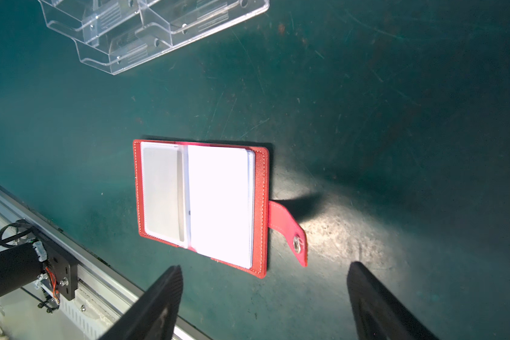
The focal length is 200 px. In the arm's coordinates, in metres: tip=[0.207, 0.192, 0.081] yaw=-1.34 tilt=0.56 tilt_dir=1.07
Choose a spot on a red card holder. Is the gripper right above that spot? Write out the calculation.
Red card holder: at (202, 205)
Where the gripper would land: (288, 237)
Offset right in the image ≈ -0.089 m
Offset up in the image ≈ 0.007 m
Image right, in the arm's axes = (cos(yaw), sin(yaw)) = (cos(-1.34), sin(-1.34)) = (0.229, -0.973)
Image up, in the arm's axes = (-sin(yaw), cos(yaw)) = (0.973, 0.229)
Move = offset right * image right + offset up * image up = -0.089 * (0.229, -0.973) + 0.007 * (0.973, 0.229) = (-0.014, 0.088) m
Target = tip + move = (0.207, 0.192) + (-0.014, 0.088) = (0.193, 0.280) m
Distance to move = sqrt((-0.014)^2 + 0.088^2) = 0.089 m
Lined up (within 0.02 m)? 0.089 >= 0.02, so no
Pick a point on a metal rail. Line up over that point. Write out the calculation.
Metal rail: at (91, 274)
Where the gripper would land: (288, 237)
Offset right in the image ≈ -0.320 m
Offset up in the image ≈ -0.129 m
Image right, in the arm's axes = (cos(yaw), sin(yaw)) = (cos(-1.34), sin(-1.34)) = (0.229, -0.973)
Image up, in the arm's axes = (-sin(yaw), cos(yaw)) = (0.973, 0.229)
Move = offset right * image right + offset up * image up = -0.320 * (0.229, -0.973) + (-0.129) * (0.973, 0.229) = (-0.199, 0.282) m
Target = tip + move = (0.207, 0.192) + (-0.199, 0.282) = (0.008, 0.474) m
Distance to move = sqrt((-0.199)^2 + 0.282^2) = 0.345 m
Lined up before moving (within 0.02 m)? 0.345 >= 0.02, so no
